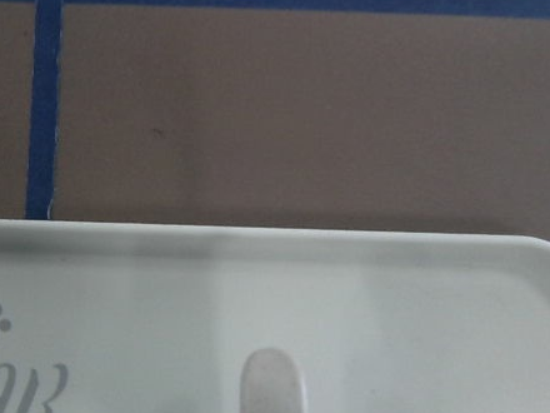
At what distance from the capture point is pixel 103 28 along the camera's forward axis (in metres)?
0.21

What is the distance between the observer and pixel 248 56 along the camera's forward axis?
21.1 centimetres

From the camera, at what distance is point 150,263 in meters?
0.20

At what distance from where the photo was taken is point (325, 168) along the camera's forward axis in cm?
21.1

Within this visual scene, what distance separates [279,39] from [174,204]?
0.07 m

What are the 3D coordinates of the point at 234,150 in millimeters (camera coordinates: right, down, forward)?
(-15, -20, 208)

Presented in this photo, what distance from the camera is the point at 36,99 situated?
0.20 meters

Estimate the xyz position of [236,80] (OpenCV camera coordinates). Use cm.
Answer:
(-1.4, -4.5, 21.0)

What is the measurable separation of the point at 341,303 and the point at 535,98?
10.4 centimetres

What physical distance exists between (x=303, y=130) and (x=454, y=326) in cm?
8.7

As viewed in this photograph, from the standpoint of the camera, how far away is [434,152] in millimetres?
216

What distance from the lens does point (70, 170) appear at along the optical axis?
0.20m

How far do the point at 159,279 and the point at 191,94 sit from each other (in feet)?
0.22

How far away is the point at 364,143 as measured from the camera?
0.700ft

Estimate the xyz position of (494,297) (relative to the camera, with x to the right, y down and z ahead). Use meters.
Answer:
(0.077, 0.032, 0.210)

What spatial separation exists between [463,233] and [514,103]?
5.2cm

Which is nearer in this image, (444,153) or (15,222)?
(15,222)

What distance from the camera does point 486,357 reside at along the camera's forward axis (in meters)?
0.21

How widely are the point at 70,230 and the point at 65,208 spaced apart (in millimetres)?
12
